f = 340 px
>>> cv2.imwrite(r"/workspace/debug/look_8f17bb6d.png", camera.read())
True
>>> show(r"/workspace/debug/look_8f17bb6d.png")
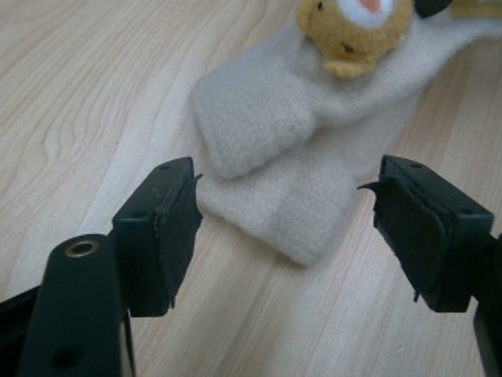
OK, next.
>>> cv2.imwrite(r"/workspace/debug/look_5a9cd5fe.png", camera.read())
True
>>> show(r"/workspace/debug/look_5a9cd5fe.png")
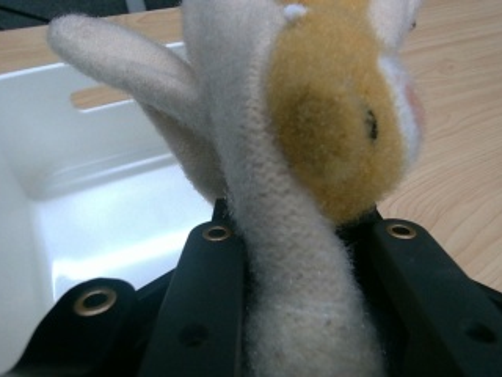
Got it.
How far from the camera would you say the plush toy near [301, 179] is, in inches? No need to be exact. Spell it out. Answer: three inches
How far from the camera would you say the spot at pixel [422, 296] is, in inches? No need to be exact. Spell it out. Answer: two inches
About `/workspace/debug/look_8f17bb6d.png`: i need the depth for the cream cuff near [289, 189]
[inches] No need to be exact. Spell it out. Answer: six inches
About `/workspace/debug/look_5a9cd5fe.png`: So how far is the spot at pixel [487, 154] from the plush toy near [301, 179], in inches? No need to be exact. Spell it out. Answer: fifteen inches
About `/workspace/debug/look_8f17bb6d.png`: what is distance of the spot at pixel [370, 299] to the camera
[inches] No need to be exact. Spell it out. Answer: six inches
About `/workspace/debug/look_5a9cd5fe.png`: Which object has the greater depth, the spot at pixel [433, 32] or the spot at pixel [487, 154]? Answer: the spot at pixel [433, 32]
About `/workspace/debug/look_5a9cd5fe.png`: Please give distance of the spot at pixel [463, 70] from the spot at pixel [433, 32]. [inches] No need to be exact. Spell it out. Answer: three inches
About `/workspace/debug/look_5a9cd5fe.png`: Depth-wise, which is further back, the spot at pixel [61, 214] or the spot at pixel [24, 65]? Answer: the spot at pixel [24, 65]
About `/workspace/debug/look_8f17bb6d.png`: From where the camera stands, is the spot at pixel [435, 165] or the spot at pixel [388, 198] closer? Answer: the spot at pixel [388, 198]
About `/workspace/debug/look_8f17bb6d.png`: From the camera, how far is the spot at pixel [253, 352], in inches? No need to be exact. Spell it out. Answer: six inches
